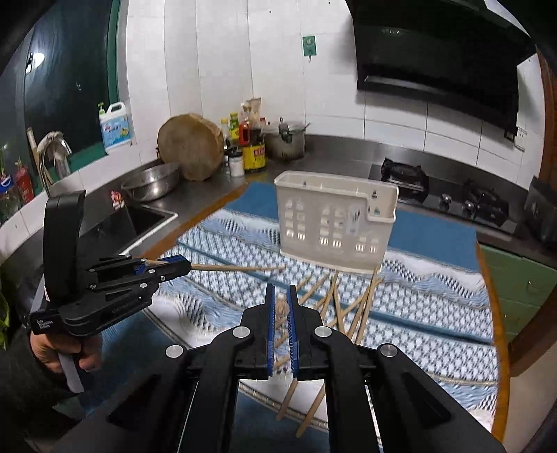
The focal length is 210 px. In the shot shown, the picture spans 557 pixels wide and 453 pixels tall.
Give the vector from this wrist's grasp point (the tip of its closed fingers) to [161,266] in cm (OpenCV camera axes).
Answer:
(-11.7, -0.7, 6.3)

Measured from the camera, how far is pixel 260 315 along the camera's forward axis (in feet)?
0.30

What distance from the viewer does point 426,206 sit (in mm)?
594

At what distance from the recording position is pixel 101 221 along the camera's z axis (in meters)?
0.67

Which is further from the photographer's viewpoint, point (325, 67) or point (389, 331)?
point (325, 67)

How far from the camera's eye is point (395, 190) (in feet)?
0.98

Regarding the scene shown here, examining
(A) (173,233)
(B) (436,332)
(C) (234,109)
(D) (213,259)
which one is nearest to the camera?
(B) (436,332)

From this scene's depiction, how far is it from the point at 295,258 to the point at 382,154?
87.6 cm

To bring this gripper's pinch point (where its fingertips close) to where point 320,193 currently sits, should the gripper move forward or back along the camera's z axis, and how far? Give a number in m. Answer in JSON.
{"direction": "forward", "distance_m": 0.170}

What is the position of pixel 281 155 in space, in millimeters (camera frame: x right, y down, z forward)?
(17, -401, 997)

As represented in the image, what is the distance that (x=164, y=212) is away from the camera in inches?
25.36

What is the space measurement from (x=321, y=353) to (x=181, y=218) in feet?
2.04

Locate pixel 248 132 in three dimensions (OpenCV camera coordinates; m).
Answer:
(-0.121, -0.440, 0.819)

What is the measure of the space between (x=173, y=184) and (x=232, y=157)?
0.27 m

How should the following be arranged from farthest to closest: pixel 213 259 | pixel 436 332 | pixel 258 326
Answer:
pixel 213 259
pixel 436 332
pixel 258 326

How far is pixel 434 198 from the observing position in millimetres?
647

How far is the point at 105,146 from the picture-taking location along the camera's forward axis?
68.0 cm

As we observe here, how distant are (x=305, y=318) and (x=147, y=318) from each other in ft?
1.06

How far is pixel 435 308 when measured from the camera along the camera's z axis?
0.844ft

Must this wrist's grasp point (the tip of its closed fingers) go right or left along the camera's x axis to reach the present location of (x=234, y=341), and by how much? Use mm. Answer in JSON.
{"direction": "left", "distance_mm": 17}

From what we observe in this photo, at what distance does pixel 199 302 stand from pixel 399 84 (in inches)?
44.50

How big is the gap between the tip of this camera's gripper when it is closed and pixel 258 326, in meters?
0.05

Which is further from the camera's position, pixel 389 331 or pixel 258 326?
pixel 389 331

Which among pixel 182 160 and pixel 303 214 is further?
pixel 182 160

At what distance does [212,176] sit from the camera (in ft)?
2.96

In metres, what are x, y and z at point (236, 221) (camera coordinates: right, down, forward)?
(-0.100, -0.038, 0.521)

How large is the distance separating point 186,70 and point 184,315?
1.04 metres
